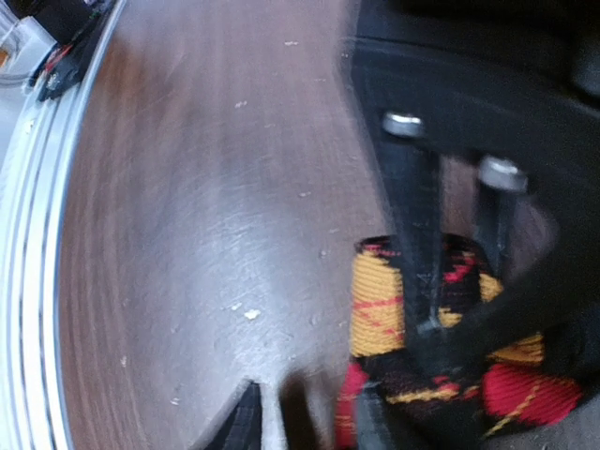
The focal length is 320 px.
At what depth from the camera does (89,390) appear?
120mm

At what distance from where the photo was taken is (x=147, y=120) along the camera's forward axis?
169 mm

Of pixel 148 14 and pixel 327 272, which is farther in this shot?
pixel 148 14

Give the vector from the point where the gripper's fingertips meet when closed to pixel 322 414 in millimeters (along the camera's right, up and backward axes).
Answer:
(4, -13, -6)

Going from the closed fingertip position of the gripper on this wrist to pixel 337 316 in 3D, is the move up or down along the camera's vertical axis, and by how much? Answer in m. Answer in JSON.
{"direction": "up", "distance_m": 0.022}

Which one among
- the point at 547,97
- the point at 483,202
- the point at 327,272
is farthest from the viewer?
the point at 327,272

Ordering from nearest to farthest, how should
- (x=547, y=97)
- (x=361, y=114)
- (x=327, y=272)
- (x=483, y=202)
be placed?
1. (x=547, y=97)
2. (x=361, y=114)
3. (x=483, y=202)
4. (x=327, y=272)

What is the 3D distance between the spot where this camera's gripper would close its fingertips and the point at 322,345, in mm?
19

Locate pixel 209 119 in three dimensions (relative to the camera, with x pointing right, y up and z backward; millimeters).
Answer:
(-49, 54, -155)

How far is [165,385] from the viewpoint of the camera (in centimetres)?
11.4

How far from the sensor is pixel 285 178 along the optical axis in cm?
13.2

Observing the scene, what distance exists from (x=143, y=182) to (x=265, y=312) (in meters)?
0.096

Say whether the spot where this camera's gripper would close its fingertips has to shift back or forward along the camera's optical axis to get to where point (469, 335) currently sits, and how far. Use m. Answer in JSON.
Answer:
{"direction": "back", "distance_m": 0.031}

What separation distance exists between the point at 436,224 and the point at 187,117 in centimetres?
14.2

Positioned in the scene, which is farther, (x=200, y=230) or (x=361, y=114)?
(x=200, y=230)

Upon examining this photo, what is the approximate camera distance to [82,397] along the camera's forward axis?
0.120m

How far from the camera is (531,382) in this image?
0.071 metres

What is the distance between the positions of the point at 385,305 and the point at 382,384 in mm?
23

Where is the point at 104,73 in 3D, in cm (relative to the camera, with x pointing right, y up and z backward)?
(-16.8, 12.5, -21.0)

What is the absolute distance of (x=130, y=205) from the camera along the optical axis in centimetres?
14.9

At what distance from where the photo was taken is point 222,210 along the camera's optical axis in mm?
134

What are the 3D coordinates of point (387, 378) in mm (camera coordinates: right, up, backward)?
(23, -42, -78)

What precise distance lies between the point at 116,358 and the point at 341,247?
11.6cm

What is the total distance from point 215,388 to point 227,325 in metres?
0.026

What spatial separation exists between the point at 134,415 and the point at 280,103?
16.3 cm

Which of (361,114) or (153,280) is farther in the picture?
(153,280)

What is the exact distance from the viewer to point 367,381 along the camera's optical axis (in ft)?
0.277
